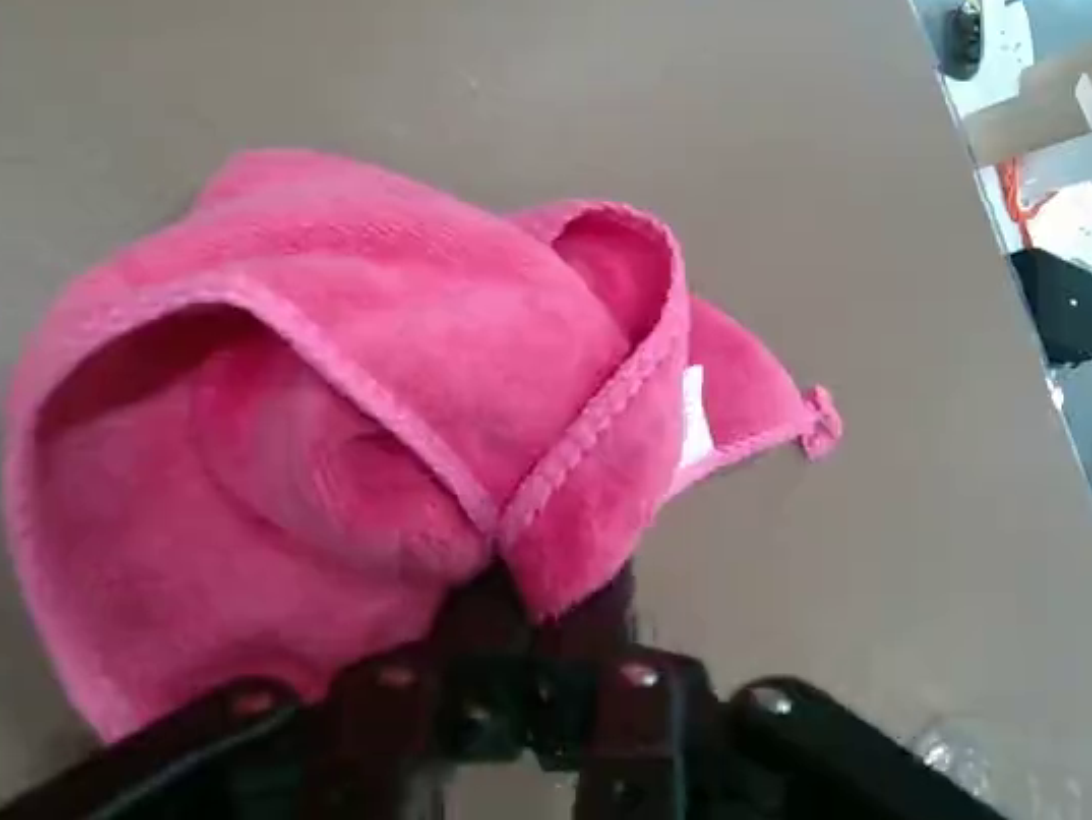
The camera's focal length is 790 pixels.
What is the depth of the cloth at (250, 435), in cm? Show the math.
Physical span ≈ 12.4 cm
Edges: (7, 519), (686, 286)
Span in pixels = √((686 − 7)² + (519 − 286)²) = 718 px
Depth = focal length × physical span ÷ span in pixels = 790 × 12.4 ÷ 718 = 13.6 cm
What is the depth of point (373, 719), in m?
0.094
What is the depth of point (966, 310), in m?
0.342
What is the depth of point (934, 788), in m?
0.086
